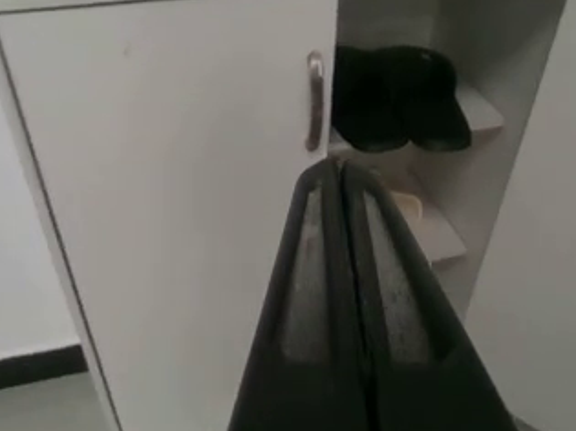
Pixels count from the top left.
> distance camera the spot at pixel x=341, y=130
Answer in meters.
Maybe 0.624 m.
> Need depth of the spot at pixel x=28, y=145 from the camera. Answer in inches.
Roughly 17.3 in from the viewpoint.
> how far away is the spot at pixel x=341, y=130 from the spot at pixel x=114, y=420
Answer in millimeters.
Straight line: 411 mm.
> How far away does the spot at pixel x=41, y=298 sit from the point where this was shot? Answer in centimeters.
Approximately 92.1 cm.
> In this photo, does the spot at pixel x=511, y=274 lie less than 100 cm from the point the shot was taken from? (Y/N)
Y
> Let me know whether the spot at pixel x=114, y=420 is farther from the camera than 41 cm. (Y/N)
Y
